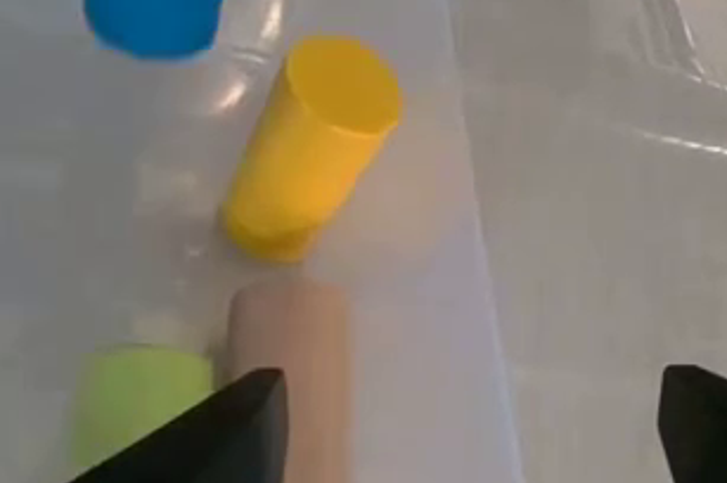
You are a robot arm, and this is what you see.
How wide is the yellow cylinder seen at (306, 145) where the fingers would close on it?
Around 2.9 cm
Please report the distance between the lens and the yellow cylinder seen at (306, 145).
Around 18.0 cm
